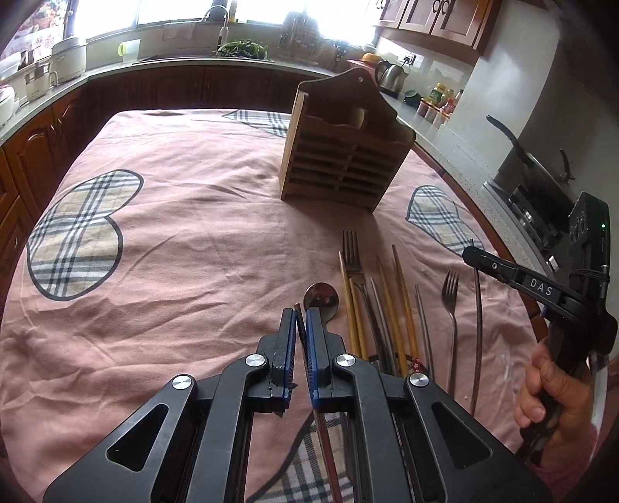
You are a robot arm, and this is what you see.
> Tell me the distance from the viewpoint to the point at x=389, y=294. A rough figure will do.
24 cm
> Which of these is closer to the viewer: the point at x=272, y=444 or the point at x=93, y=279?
the point at x=272, y=444
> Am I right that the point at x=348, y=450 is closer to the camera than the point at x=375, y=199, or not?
yes
